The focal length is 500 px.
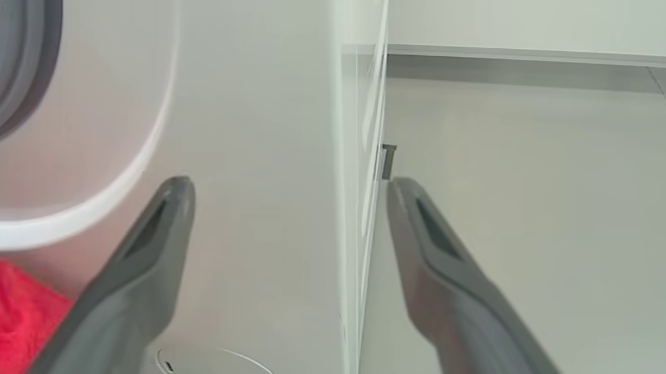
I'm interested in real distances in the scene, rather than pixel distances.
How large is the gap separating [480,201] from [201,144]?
493 millimetres

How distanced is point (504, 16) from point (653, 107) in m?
0.274

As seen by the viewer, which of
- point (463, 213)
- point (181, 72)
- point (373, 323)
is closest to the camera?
point (181, 72)

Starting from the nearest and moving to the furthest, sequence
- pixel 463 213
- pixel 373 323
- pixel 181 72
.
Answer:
pixel 181 72, pixel 373 323, pixel 463 213

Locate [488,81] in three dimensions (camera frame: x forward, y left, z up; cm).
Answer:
(88.3, -26.5, 18.3)

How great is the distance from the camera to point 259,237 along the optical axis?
271 mm

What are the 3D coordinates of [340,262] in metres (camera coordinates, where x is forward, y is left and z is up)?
(0.280, -0.003, -0.043)

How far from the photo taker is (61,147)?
265 millimetres

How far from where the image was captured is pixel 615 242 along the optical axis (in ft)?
1.958

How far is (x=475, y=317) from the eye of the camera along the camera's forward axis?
0.253 feet

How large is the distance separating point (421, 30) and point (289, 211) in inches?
24.19

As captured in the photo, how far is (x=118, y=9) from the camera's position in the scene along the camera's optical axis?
207 millimetres

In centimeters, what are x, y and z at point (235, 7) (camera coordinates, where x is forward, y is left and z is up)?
(18.7, 3.9, 7.0)

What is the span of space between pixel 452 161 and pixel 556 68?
0.339 m

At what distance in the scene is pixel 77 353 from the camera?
63 millimetres

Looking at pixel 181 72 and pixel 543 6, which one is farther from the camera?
pixel 543 6

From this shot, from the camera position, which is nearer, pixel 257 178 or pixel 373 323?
pixel 257 178

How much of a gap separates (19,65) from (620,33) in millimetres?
789

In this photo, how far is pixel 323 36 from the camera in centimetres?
19.2

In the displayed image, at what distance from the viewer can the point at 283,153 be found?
0.231m

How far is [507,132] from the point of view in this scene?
768mm

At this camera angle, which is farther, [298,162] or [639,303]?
[639,303]

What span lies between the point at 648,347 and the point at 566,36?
0.464m
